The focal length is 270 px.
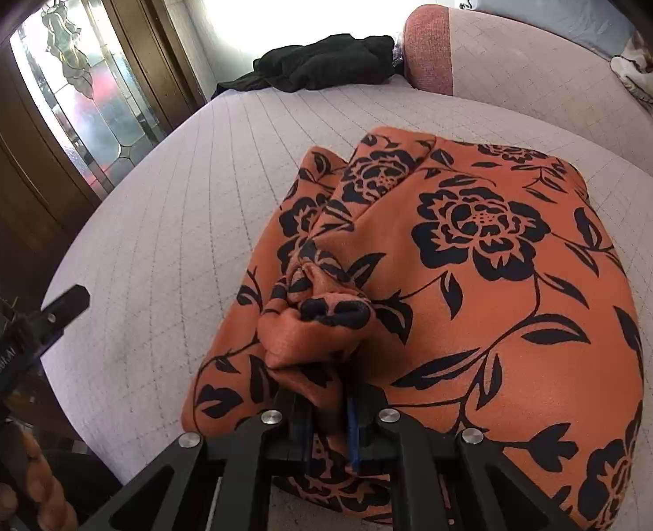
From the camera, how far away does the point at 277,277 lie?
0.16m

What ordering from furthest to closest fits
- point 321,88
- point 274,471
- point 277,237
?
point 321,88 > point 277,237 > point 274,471

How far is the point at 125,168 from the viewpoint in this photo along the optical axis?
722 mm

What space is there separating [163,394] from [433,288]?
0.18 meters

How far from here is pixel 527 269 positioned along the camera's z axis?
0.10 m

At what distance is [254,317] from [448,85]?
0.56 metres

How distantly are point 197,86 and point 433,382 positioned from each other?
124.5 cm

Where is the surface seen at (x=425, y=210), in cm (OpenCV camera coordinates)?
(5.4, -3.1, 14.1)

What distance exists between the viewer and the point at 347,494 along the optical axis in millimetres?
84

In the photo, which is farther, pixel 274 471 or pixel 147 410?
pixel 147 410

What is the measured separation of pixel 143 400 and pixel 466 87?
2.193ft

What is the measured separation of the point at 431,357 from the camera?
98 mm

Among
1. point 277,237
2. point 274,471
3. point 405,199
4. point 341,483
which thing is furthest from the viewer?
point 277,237

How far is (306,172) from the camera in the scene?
0.21 meters

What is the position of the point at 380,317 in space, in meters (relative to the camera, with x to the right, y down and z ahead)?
(0.023, 0.022, 0.114)

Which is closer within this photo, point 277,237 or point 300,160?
point 277,237

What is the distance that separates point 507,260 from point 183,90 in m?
1.20

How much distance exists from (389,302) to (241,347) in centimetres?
7.9

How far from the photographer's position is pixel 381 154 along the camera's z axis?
0.17 meters

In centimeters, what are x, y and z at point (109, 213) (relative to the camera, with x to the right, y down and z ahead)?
(-37.5, -10.1, 35.6)

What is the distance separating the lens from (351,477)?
3.48 inches

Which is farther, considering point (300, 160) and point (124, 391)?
point (300, 160)

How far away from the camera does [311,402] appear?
0.09 metres
